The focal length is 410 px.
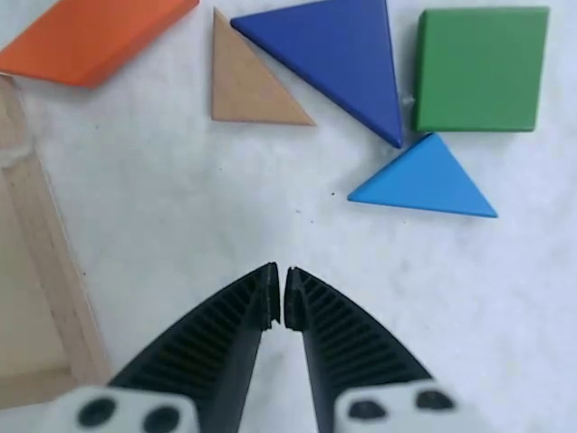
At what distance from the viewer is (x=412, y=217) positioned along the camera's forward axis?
0.141 metres

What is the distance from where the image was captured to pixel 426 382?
79mm

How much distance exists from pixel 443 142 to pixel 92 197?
12.3 cm

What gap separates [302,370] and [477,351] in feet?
0.213

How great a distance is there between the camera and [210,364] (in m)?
0.089

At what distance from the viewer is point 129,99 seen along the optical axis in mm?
141

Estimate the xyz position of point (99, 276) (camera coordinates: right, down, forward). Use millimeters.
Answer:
(-71, 23, 156)

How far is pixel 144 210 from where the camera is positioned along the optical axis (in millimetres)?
149

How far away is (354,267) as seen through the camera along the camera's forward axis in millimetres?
146

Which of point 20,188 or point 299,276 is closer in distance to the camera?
point 299,276

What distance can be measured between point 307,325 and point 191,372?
31mm

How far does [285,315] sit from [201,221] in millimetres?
49

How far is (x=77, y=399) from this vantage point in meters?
0.074

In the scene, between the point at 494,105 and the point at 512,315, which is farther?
the point at 512,315

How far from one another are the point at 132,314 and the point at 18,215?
2.11 inches

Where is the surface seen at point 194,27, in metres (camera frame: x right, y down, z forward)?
(-0.031, -0.062, 0.135)

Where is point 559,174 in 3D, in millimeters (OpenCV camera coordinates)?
(89, -14, 133)

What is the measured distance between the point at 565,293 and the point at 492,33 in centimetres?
9.1

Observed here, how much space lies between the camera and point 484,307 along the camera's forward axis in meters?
0.145

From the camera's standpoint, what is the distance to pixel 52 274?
15.2 cm

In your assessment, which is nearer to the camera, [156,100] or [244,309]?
[244,309]
